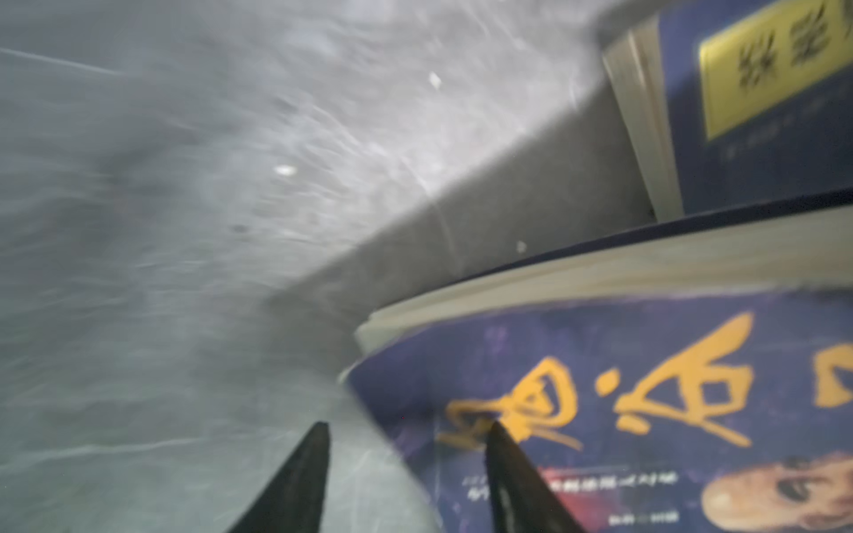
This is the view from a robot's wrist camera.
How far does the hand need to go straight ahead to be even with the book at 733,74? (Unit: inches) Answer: 2.5 in
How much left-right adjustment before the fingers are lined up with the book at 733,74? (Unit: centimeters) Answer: Right 11.9 cm
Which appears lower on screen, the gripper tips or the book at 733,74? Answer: The gripper tips
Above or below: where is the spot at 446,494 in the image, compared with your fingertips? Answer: Below
